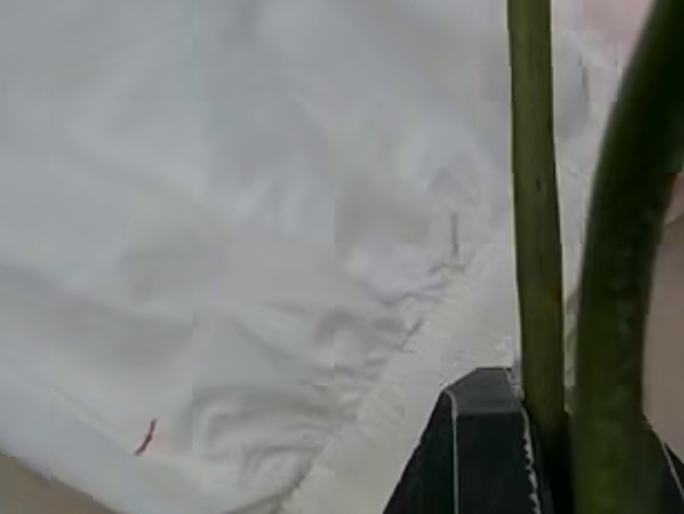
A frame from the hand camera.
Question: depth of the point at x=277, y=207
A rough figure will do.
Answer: 24 cm

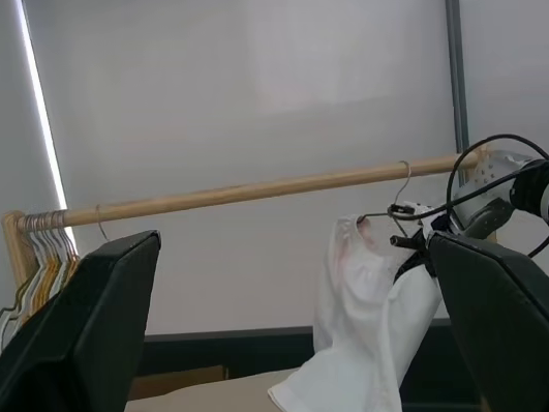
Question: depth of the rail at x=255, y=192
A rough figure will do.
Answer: 70 cm

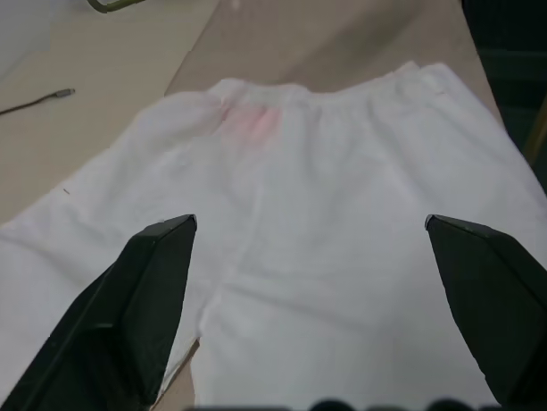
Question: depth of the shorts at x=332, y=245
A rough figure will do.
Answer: 26 cm

